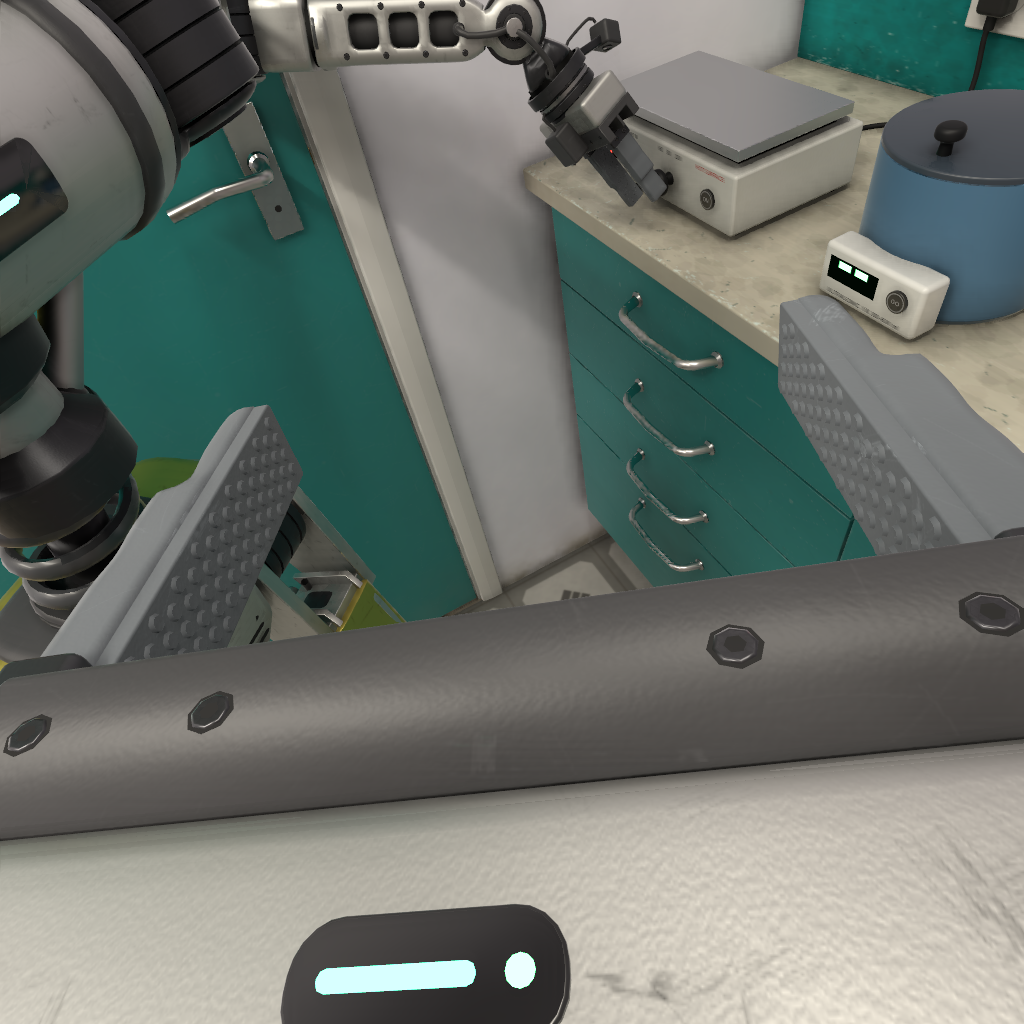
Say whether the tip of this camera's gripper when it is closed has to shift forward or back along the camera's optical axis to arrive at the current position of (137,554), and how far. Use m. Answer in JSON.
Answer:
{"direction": "back", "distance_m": 0.035}

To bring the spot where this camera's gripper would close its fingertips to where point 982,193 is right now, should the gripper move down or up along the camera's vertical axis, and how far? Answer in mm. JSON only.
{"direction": "up", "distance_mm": 216}

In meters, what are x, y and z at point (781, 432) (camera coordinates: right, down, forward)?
(0.292, -0.086, 0.733)

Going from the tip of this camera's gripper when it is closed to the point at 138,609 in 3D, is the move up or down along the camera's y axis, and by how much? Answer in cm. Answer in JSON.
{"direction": "down", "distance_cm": 4.1}

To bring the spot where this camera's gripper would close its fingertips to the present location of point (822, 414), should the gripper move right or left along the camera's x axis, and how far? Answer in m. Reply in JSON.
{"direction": "right", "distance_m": 0.053}

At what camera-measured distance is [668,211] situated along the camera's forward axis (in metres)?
0.804

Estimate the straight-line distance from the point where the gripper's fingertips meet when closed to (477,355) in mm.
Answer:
997

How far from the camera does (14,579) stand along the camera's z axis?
996 mm

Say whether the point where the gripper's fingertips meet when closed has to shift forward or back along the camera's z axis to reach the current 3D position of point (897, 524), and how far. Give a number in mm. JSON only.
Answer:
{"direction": "back", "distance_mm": 54}

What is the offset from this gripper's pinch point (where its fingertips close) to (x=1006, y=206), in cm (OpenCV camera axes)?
(37.5, -20.7, 36.4)

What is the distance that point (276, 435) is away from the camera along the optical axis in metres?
0.152

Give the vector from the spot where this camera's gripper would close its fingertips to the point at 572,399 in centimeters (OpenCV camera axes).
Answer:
(11.4, -18.9, 113.8)

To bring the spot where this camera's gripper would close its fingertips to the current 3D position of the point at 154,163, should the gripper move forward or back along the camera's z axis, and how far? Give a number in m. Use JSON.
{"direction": "forward", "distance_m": 0.205}

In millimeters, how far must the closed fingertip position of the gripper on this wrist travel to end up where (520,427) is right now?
1130

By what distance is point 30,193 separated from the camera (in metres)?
0.297

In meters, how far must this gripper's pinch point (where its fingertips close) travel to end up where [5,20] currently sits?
0.332

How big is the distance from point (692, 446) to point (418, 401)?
1.481ft

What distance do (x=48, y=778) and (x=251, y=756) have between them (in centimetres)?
2.1

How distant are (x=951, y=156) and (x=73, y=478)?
0.662 metres

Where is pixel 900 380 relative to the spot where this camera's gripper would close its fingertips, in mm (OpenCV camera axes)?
(59, 6, -46)
